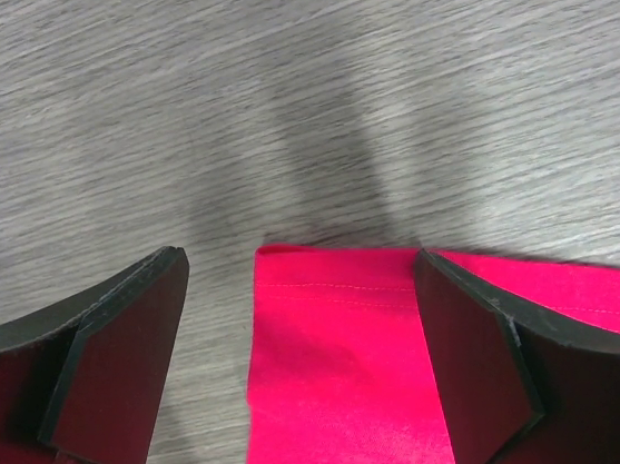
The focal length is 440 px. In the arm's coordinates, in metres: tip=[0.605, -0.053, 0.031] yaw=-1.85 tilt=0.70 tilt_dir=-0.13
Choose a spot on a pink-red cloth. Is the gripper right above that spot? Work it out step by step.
Pink-red cloth: pixel (344, 396)
Going straight down, the gripper lands at: (302, 251)
Error right in the image ≈ 0.016 m
Error up in the image ≈ -0.059 m
Image right, in the arm's axes = (cos(yaw), sin(yaw)) = (cos(-1.85), sin(-1.85)) = (-0.276, -0.961)
Image up, in the arm's axes = (-sin(yaw), cos(yaw)) = (0.961, -0.276)
Move = error right · image right + error up · image up = 0.016 · (-0.276, -0.961) + (-0.059) · (0.961, -0.276) = (-0.061, 0.001) m
Goal = tip + move = (0.605, -0.053) + (-0.061, 0.001) = (0.544, -0.052) m
Length of the move = √((-0.061)² + 0.001²) = 0.061 m
Lined up (within 0.02 m)? 0.061 ≥ 0.02, so no
